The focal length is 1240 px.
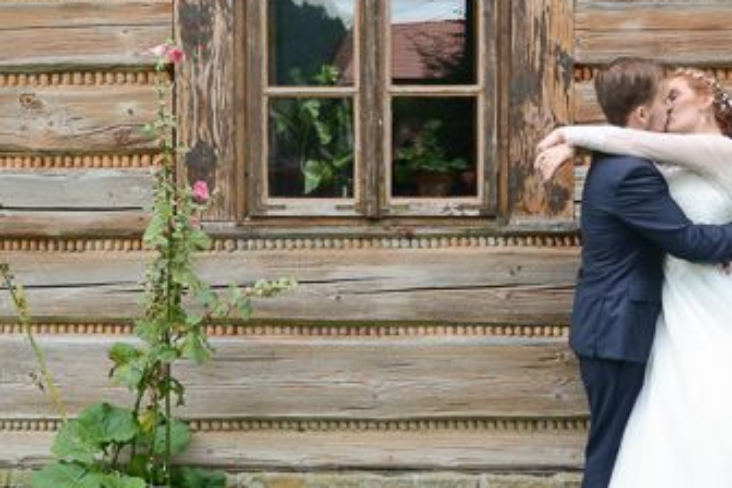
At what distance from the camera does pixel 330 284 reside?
5046 mm

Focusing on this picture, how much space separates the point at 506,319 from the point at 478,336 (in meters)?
0.14

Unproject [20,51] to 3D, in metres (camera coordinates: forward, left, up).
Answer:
(5.03, 1.40, 0.78)

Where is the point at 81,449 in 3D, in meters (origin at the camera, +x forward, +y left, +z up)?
(4.77, 1.08, -0.78)

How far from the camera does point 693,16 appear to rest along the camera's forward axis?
16.1 ft

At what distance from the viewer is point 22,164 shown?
200 inches

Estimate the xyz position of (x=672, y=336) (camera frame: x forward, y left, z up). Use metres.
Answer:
(4.54, -1.13, -0.34)

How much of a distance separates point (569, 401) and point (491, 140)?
111cm

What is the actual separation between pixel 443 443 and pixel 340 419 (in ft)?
1.42

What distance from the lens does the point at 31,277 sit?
5.12 m

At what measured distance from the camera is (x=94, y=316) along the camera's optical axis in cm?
511

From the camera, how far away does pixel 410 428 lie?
5.14 metres

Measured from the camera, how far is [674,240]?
438 cm

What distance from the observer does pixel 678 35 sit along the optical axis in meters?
4.91

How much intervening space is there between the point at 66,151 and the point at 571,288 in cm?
213

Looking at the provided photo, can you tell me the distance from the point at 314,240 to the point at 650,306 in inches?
54.1

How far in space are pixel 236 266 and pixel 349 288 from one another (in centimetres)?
47

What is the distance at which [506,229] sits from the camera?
498 cm
